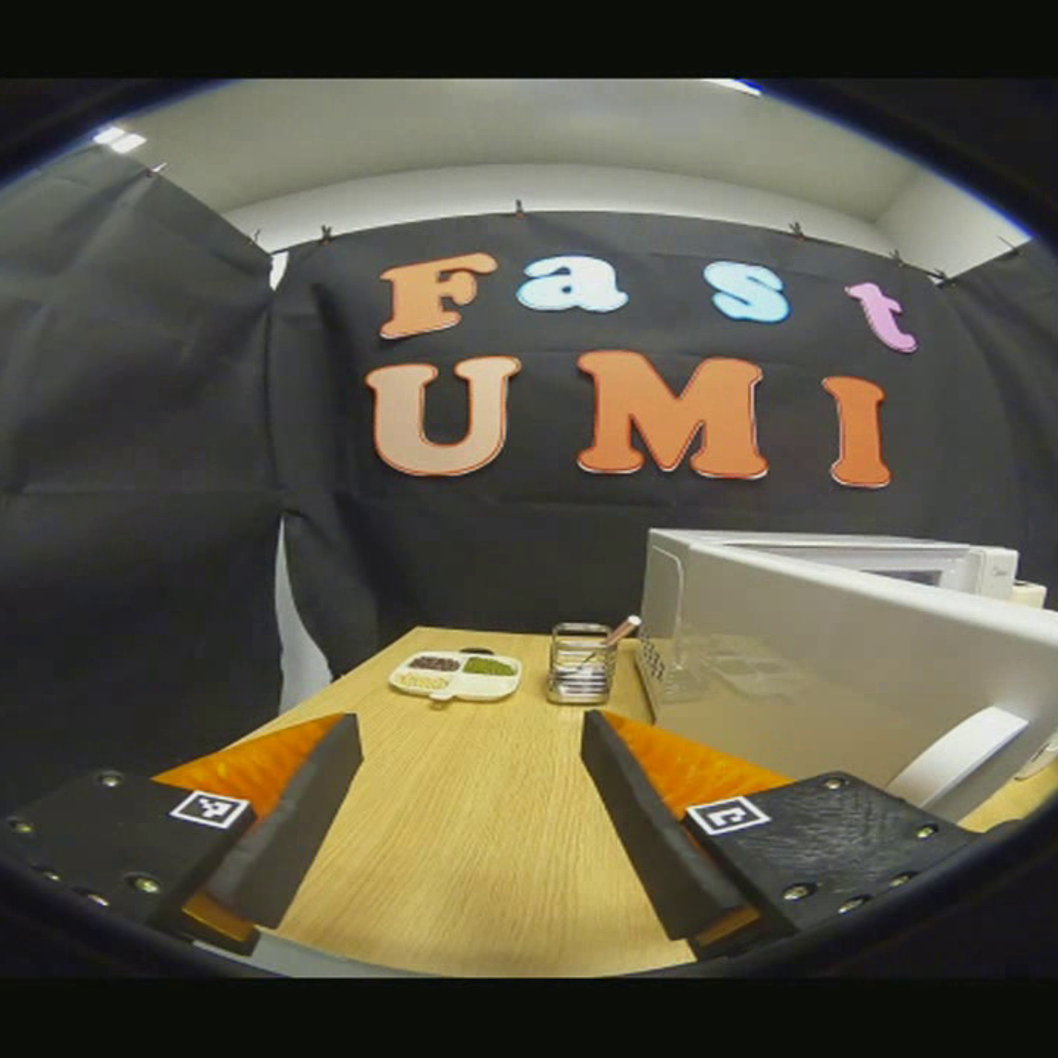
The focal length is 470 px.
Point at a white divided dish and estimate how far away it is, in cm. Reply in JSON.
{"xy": [441, 685], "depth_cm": 60.1}
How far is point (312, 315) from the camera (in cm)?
101.8
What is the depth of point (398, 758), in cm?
42.9
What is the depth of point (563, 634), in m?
0.64
